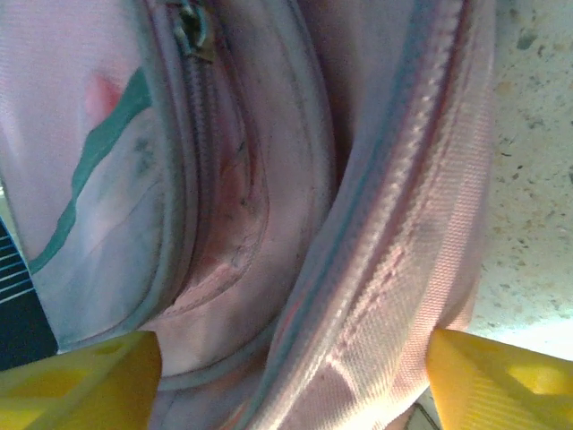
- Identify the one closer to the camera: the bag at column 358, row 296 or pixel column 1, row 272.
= bag at column 358, row 296
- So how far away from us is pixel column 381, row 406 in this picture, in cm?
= 9.4
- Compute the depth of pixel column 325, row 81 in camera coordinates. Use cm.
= 9.5
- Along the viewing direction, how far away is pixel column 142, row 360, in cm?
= 8.3
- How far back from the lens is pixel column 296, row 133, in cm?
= 9.5
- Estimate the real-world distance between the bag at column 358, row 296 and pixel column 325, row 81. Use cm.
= 5.7
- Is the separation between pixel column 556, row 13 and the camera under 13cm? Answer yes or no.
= Yes.
